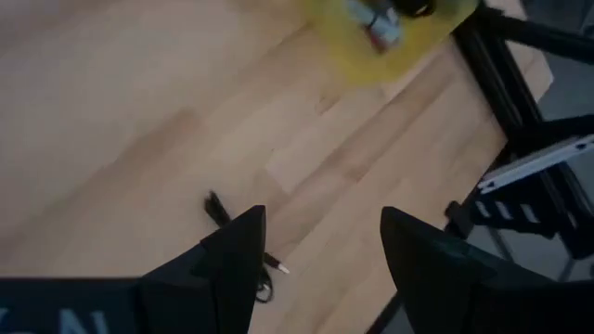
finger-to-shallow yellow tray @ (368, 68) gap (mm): 319
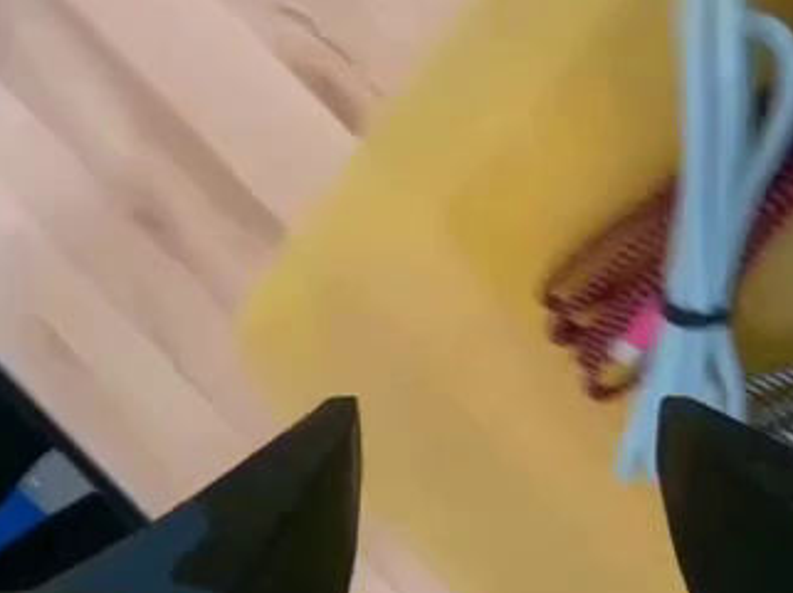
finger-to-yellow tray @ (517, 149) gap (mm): 93
